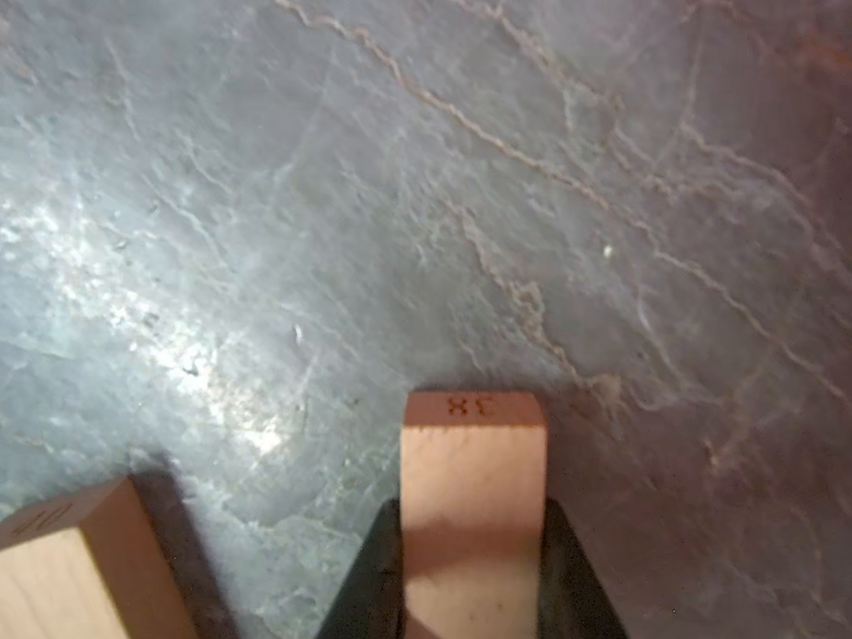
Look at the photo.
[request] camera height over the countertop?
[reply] 88 millimeters.
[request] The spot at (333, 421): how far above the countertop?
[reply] 0 millimeters.
